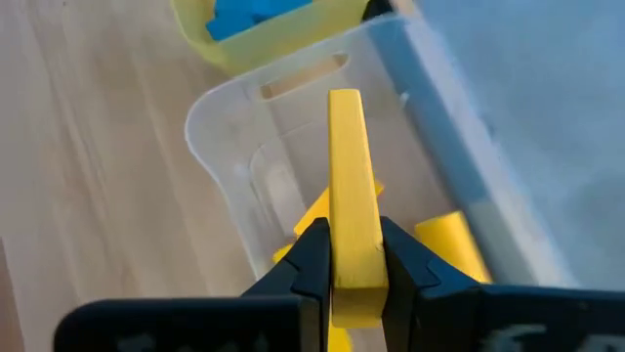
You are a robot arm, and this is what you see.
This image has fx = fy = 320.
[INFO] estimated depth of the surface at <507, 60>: 24.2 cm
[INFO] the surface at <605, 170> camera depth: 22.4 cm
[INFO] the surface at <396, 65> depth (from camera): 23.8 cm
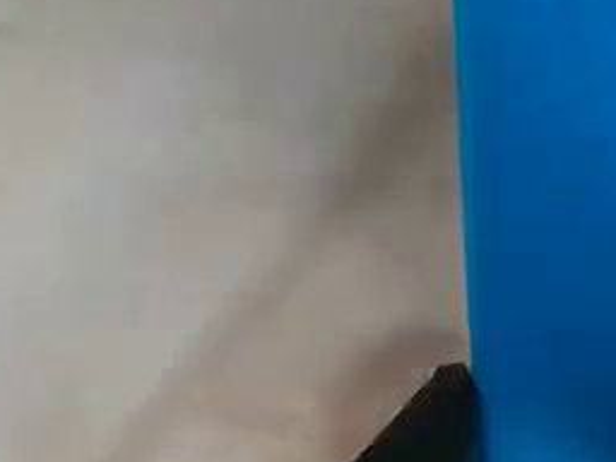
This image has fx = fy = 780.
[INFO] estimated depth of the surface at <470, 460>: 8.1 cm
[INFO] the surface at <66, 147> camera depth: 13.4 cm
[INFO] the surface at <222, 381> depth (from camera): 14.2 cm
